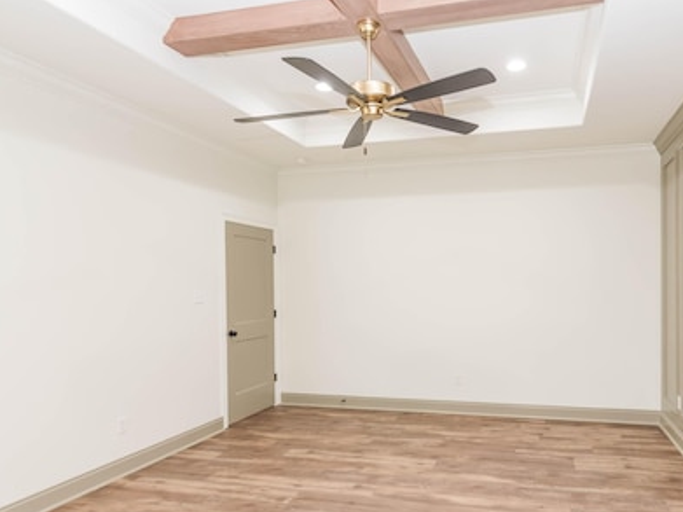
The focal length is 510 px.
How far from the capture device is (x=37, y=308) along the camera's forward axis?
11.2 feet

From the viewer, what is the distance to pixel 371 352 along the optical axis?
5.71 meters

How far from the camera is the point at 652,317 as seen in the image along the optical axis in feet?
15.3

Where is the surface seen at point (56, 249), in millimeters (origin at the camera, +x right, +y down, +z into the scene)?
(-1814, -26, 3559)

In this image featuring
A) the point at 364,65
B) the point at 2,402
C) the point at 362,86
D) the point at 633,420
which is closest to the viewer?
the point at 362,86

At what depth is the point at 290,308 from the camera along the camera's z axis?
20.0 feet

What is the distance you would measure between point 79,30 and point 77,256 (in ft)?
4.76

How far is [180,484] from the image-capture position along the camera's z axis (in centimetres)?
366

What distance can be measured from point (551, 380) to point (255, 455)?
299cm

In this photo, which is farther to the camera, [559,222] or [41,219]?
[559,222]

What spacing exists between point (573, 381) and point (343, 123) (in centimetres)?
347

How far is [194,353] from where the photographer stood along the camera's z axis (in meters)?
4.73

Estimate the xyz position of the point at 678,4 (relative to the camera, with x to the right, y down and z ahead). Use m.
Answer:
(1.61, -1.20, 2.34)

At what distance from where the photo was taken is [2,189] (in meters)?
3.27

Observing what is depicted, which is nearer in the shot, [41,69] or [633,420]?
[41,69]

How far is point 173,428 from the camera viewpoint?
4.43 meters

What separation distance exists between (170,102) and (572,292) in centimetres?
399

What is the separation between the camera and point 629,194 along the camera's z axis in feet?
15.8

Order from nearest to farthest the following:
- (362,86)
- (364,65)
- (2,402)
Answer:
(362,86) < (2,402) < (364,65)

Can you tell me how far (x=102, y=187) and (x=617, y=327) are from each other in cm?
470

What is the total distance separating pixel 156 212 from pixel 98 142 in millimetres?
687

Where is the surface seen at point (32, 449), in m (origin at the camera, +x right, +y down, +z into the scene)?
(-1.88, 1.21, 3.29)
